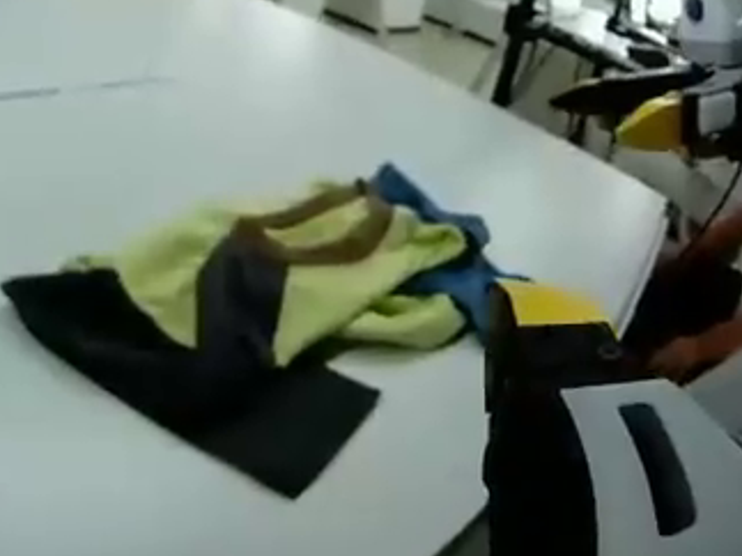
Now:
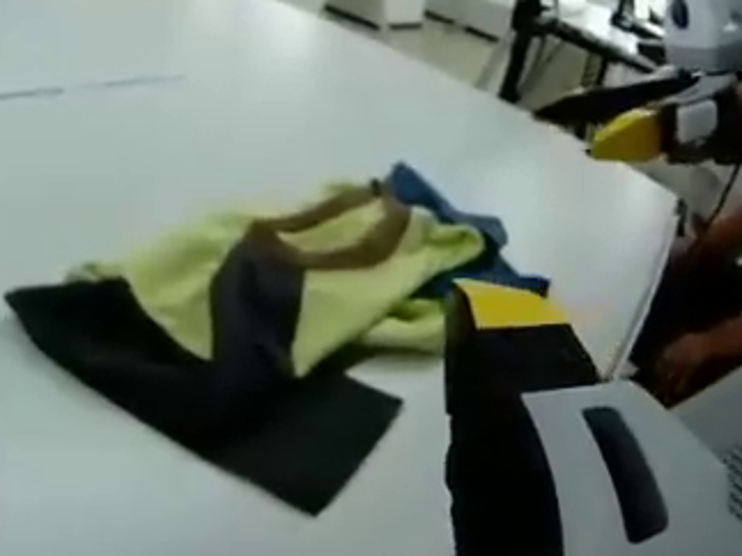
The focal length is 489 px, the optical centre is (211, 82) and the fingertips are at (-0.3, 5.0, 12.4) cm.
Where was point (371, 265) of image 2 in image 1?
[353, 261]
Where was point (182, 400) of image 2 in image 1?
[168, 388]
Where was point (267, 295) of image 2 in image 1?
[251, 288]
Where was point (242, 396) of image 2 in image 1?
[225, 384]
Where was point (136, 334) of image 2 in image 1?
[125, 323]
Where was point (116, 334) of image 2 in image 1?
[106, 323]
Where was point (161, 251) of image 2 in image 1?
[151, 244]
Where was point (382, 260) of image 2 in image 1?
[364, 257]
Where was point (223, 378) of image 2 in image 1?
[207, 367]
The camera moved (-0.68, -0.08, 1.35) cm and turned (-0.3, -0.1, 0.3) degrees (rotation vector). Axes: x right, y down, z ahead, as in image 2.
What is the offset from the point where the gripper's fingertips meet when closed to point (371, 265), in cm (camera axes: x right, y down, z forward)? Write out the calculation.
Match in image 1: (353, 261)
Lens distortion: too large to triangulate
Depth by eye ≈ 29.0 cm
Right of the camera ≈ 10.4 cm
Down from the camera ≈ 11.9 cm
From the fingertips = (right, down, depth) − fingertips = (10.4, 11.9, 29.0) − (-0.3, 5.0, 12.4) = (10.7, 6.9, 16.6) cm
Between the fingers? no
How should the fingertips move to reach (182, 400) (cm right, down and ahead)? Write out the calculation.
Match in image 1: (168, 388)
Lens distortion: too large to triangulate
Depth by eye ≈ 20.4 cm
Right of the camera ≈ -1.4 cm
Down from the camera ≈ 15.8 cm
From the fingertips = (right, down, depth) − fingertips = (-1.4, 15.8, 20.4) − (-0.3, 5.0, 12.4) = (-1.1, 10.8, 8.0) cm
Between the fingers? no
